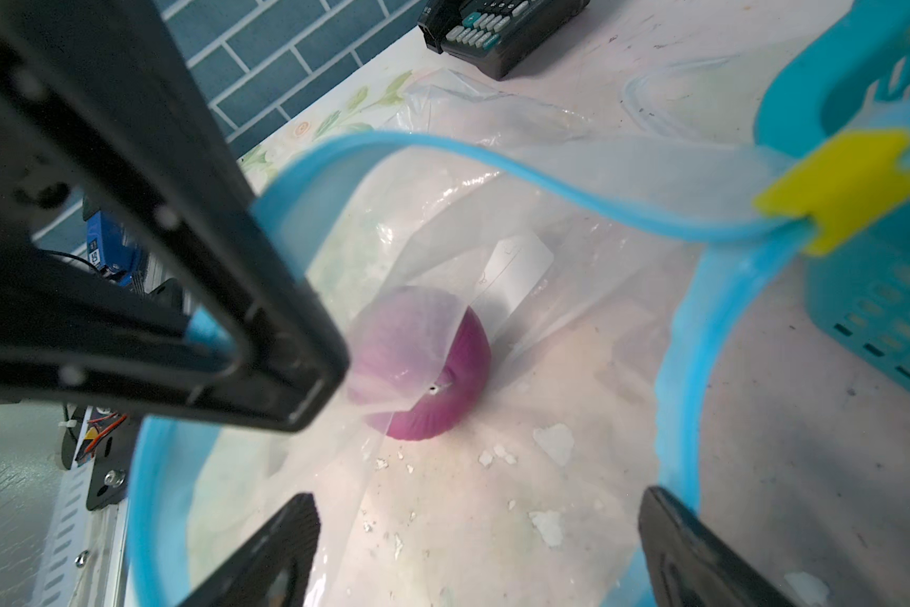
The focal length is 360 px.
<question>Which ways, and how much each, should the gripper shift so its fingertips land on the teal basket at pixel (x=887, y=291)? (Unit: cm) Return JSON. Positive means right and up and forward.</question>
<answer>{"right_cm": 13, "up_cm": 4, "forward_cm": 4}</answer>
